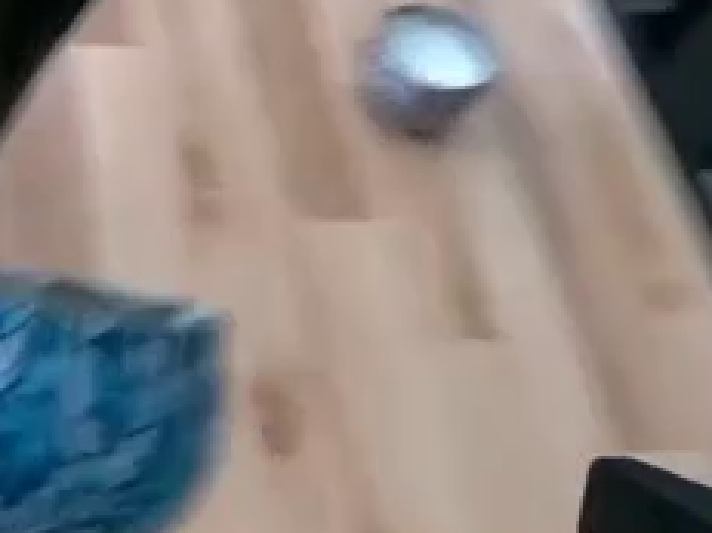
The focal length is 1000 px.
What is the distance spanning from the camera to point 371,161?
509 mm

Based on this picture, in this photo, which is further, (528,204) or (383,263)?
(528,204)

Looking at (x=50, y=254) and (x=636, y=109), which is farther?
(x=636, y=109)

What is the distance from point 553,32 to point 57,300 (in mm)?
534

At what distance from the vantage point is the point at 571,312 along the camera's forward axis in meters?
0.50

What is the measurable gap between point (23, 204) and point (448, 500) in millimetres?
217

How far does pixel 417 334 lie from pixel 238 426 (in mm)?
101

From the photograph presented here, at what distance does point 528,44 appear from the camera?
0.61 meters

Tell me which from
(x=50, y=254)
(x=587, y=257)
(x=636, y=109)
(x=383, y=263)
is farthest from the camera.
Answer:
(x=636, y=109)

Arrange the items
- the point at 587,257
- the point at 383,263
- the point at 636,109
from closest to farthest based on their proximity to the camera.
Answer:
the point at 383,263 → the point at 587,257 → the point at 636,109

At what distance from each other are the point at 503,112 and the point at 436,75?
0.237 ft

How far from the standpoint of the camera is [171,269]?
16.80 inches

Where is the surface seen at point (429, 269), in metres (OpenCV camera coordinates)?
(0.032, 0.002, 0.484)

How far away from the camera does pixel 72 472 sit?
4.77 inches

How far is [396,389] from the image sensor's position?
43.8cm

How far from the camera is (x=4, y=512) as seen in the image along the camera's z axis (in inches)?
4.72

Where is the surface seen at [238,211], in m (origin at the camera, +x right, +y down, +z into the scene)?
(-0.055, -0.025, 0.460)

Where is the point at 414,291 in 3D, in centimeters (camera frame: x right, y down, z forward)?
(2.4, 1.2, 47.3)

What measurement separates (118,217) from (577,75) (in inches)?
11.71

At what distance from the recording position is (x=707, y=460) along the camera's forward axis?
1.584 feet

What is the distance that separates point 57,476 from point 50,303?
0.91 inches

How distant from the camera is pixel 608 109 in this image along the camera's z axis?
1.972 feet
